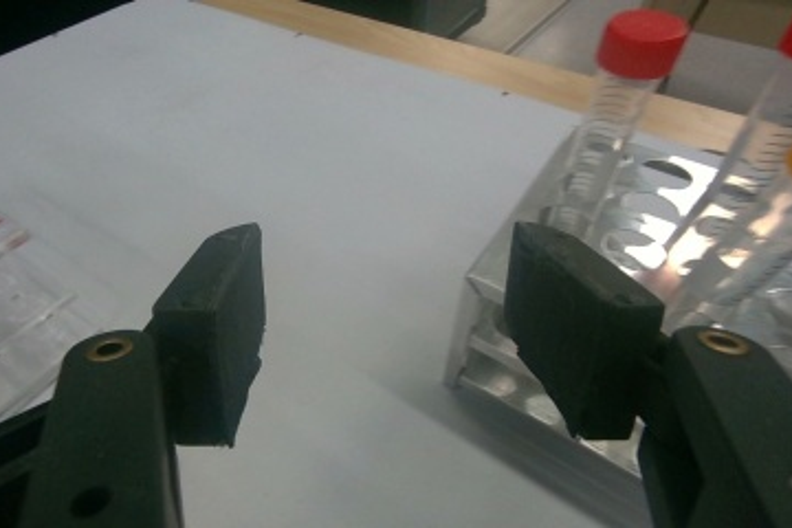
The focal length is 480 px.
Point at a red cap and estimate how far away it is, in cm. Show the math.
Position in the image: (645, 31)
Edges: (606, 32), (675, 55)
Size in pixels = √((675 − 606)² + (55 − 32)²) = 73 px
Actual size ≈ 1.9 cm
Depth = focal length × actual size ÷ size in pixels = 480 × 1.9 ÷ 73 = 12.5 cm
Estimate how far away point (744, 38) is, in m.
1.14
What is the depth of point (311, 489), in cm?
17.9
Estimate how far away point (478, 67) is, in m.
0.43
